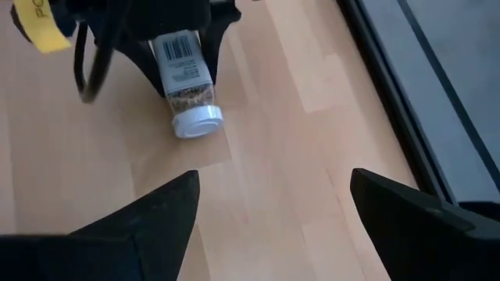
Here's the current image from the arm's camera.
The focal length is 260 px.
In image coordinates, the gripper lies on the following side of the white lid near x=198, y=121: right.
Increasing the gripper's distance from the barcode near x=176, y=46 requires a lateral move to the right.
The way the white lid near x=198, y=121 must go, vertically in the frame, to land at the barcode near x=176, y=46 is up.
